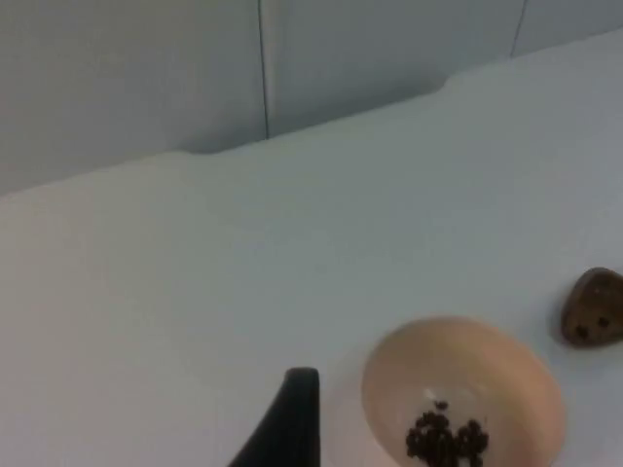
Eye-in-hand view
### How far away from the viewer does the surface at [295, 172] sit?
0.717 m

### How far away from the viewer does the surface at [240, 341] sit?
0.545 m

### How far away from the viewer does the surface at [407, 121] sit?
0.795 m

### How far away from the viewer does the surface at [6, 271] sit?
0.601 m

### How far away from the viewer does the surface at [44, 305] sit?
0.572 m

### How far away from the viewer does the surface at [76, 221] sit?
0.653 m

